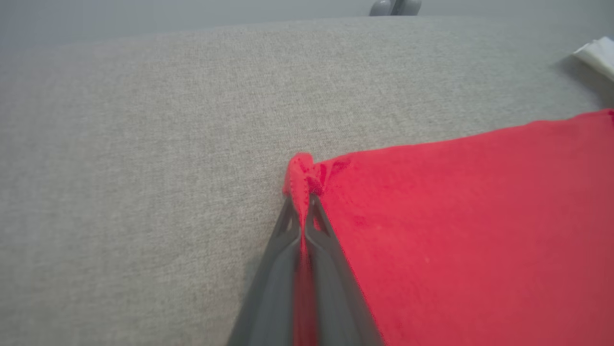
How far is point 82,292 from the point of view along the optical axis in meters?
0.083

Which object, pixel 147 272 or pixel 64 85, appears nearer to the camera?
pixel 147 272

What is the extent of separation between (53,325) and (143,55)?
15.4 centimetres

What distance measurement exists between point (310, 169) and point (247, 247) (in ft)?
0.142

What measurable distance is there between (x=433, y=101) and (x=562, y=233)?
10.0 cm

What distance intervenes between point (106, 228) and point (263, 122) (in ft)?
0.281

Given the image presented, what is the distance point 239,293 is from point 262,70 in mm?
130

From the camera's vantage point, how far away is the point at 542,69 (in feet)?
0.634

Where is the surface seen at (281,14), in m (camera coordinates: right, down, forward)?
(-0.046, -0.309, 0.422)

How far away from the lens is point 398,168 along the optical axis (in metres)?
0.119

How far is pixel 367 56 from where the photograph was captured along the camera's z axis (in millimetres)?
171

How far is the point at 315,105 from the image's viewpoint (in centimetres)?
13.9

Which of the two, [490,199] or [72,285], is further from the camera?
[490,199]

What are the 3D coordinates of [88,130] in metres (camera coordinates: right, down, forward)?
(-0.112, -0.027, 0.116)

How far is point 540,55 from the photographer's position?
0.207 meters

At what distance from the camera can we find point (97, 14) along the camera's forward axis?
33.8 cm

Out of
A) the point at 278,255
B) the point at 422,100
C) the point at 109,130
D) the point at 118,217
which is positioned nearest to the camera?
the point at 278,255

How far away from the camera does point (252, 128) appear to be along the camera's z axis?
0.126m

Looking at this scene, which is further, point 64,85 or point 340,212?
point 64,85

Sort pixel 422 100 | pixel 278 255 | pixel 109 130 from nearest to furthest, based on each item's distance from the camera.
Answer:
pixel 278 255, pixel 109 130, pixel 422 100

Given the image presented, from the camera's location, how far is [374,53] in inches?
6.89

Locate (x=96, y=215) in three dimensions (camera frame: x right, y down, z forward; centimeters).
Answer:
(-8.9, 1.4, 9.6)

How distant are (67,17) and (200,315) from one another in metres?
0.504
